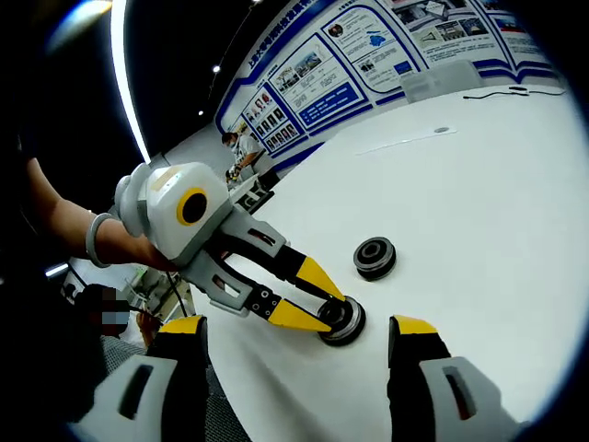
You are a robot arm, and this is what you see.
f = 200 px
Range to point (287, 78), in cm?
I'd say 210 centimeters.
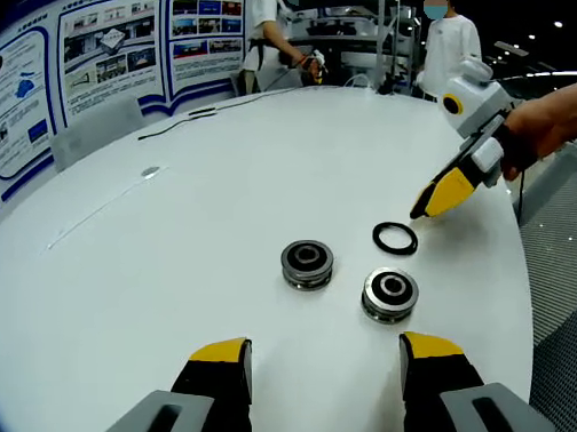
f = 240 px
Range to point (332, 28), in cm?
I'd say 190 centimeters.
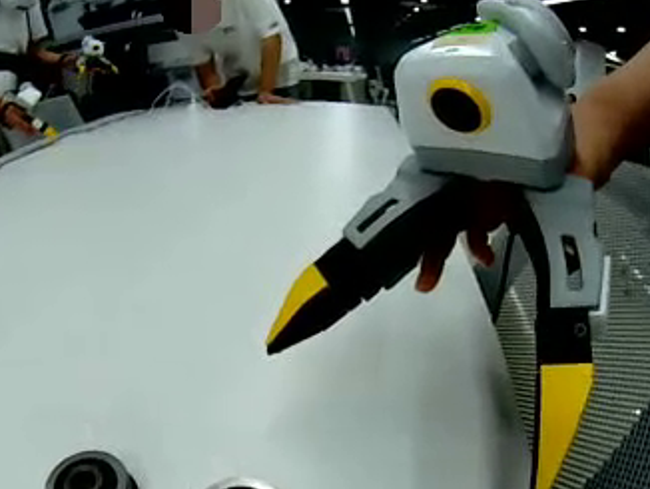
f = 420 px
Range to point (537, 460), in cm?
I'd say 12 centimeters.
